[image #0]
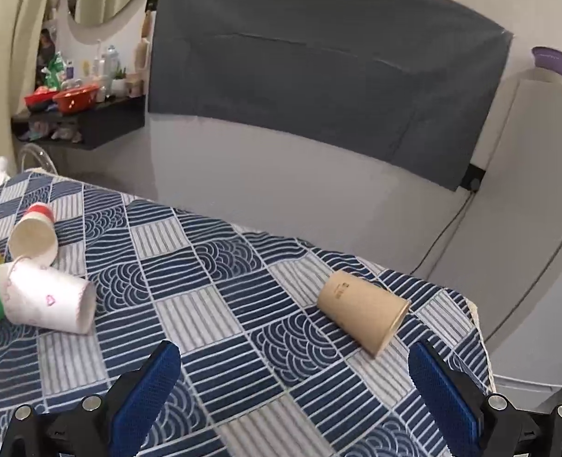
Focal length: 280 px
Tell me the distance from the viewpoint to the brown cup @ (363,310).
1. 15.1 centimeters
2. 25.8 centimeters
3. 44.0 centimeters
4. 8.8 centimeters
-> 2
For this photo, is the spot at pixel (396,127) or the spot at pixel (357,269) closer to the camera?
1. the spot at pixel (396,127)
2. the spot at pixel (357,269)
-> 2
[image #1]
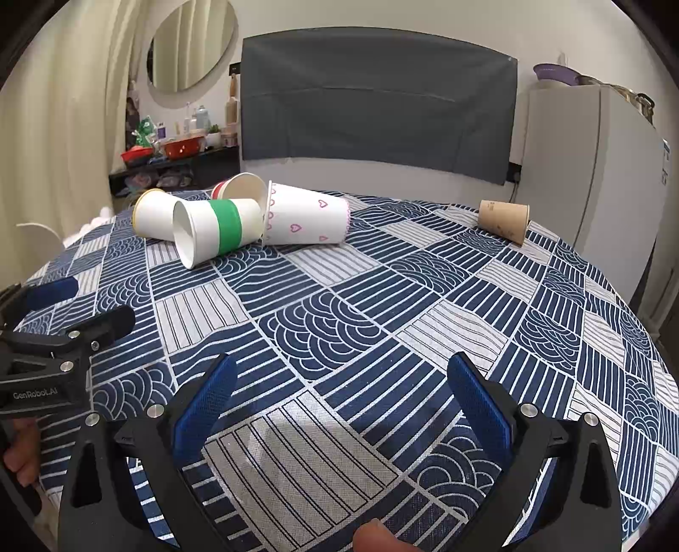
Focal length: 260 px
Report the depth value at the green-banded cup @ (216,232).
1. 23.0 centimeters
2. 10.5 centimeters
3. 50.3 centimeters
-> 1
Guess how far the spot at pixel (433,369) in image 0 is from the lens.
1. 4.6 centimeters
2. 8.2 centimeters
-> 2
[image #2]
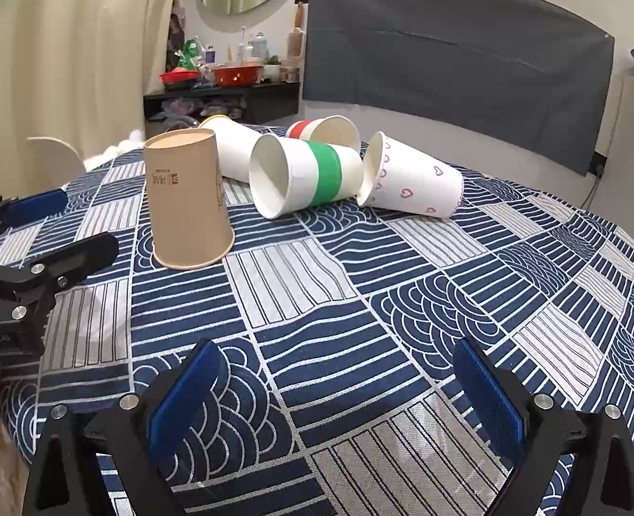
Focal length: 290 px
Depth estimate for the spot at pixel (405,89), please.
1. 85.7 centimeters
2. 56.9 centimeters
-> 1
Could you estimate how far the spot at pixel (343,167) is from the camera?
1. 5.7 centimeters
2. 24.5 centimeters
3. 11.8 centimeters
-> 2
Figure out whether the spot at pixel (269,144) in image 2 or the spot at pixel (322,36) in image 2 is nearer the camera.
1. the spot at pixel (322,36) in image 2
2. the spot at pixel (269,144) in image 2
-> 2
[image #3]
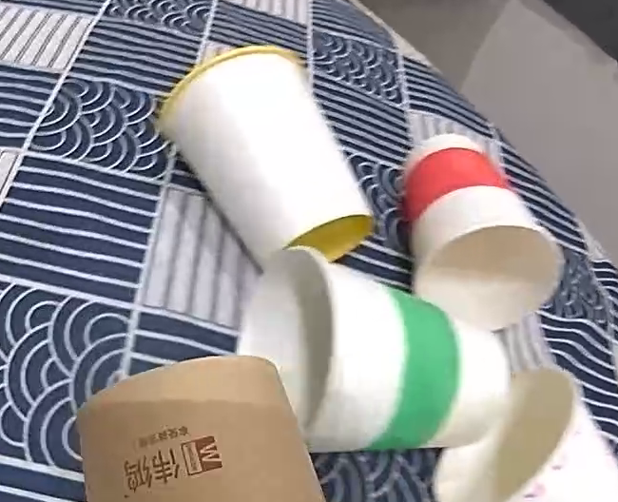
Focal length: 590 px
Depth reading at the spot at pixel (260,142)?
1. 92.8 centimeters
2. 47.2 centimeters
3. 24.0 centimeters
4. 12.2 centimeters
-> 3
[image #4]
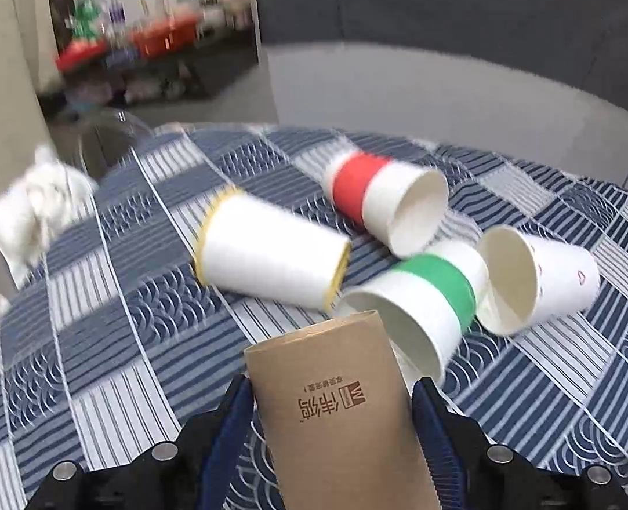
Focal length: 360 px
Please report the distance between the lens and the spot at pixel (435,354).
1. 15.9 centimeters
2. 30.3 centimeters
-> 1
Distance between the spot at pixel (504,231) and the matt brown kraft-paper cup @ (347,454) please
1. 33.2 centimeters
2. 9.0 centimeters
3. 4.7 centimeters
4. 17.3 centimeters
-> 4
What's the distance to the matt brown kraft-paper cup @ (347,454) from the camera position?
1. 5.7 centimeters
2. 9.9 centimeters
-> 2
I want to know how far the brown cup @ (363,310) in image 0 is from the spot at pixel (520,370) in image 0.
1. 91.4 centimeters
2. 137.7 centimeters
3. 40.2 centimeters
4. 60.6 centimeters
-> 4
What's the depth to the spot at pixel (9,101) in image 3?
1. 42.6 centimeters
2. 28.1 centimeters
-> 2
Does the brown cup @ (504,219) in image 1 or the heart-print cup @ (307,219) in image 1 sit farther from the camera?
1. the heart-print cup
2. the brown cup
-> 2
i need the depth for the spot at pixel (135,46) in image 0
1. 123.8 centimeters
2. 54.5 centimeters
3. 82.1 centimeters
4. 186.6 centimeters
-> 3
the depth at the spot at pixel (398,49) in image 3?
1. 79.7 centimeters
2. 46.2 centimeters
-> 2
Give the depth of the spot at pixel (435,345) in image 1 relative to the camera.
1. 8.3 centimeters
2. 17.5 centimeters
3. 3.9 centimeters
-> 2
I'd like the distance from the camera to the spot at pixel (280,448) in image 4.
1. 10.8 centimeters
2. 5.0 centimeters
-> 1
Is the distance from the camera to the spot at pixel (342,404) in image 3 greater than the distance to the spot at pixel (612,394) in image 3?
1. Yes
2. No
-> 2
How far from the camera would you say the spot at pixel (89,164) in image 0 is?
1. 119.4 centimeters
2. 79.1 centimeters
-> 1
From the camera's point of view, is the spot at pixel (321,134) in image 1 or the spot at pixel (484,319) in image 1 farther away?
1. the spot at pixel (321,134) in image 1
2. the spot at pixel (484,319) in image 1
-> 1
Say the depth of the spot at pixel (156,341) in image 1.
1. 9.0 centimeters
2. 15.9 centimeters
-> 2
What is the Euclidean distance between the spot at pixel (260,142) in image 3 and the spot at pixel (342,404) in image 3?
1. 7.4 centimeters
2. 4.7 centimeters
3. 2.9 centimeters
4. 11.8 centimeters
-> 4
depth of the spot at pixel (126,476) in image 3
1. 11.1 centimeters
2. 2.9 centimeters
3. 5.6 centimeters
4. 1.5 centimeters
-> 1
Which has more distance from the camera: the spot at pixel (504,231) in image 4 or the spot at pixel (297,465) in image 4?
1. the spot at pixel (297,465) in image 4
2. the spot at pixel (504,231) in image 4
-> 2
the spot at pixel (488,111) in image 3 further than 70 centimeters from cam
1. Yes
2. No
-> 1
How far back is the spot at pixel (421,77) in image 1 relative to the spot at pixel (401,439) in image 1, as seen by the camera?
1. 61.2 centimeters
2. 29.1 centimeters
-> 1
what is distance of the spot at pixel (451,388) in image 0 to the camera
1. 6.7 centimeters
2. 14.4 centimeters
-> 1
